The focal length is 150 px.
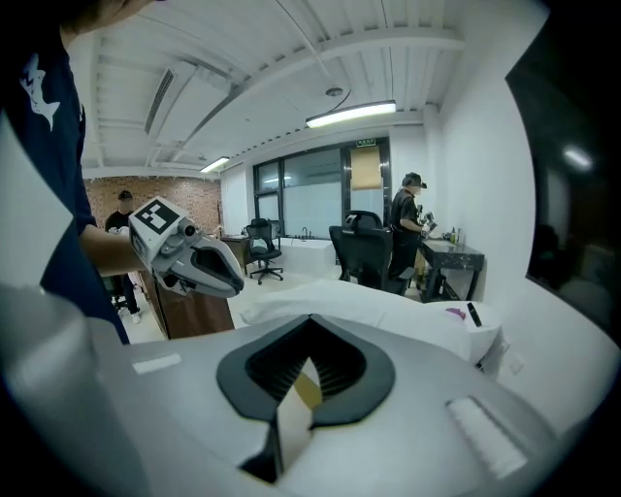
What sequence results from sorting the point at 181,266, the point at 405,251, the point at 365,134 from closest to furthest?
the point at 181,266 < the point at 405,251 < the point at 365,134

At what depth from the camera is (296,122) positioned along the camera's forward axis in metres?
2.28

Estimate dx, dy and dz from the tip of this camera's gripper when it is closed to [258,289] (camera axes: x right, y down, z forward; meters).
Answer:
(-0.839, 0.691, 2.093)

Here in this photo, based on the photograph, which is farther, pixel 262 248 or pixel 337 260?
pixel 337 260

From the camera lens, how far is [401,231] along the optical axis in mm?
1461

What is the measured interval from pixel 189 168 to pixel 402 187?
479.0 cm

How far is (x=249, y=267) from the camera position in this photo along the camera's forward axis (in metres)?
3.00

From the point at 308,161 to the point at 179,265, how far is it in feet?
11.53

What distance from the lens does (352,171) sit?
2724 mm

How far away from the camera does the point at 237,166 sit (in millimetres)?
3689

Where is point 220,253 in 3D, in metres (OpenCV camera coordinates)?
(-0.151, 0.018, 0.220)

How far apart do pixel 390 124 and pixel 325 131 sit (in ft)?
3.87

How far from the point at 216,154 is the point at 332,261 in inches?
157.63

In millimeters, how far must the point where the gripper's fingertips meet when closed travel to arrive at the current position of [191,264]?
185

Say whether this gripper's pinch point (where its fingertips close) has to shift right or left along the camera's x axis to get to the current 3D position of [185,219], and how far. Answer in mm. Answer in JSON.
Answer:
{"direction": "left", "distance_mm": 191}

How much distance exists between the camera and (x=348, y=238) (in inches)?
39.60

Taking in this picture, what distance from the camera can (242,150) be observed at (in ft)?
10.63

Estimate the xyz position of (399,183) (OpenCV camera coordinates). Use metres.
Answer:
(1.456, -0.985, 2.127)

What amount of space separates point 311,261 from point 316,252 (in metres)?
0.20

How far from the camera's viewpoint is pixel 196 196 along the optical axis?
11.519 ft

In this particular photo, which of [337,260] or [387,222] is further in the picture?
[337,260]

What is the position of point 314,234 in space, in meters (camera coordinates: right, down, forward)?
(0.074, -0.203, 3.364)

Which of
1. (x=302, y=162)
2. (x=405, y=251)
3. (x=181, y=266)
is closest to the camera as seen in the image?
(x=181, y=266)

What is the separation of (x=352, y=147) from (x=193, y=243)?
10.671ft

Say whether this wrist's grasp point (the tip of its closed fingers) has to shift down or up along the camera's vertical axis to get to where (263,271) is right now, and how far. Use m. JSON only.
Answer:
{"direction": "down", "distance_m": 0.475}

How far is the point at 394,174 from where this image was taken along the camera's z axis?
2.13 metres

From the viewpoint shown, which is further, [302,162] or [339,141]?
[302,162]
